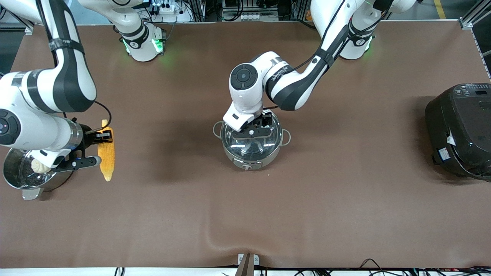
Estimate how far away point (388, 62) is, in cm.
125.3
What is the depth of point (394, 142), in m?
1.11
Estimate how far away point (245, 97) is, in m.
0.62
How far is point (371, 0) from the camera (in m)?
0.70
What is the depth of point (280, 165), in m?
1.08
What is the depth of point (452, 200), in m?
1.02
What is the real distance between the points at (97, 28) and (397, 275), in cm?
180.1
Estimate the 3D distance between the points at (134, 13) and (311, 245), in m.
1.19
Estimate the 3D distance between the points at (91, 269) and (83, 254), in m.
0.06
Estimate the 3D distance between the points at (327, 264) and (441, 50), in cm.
119.5
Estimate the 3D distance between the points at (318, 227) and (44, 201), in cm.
112.0
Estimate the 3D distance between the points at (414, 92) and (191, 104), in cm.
105.7
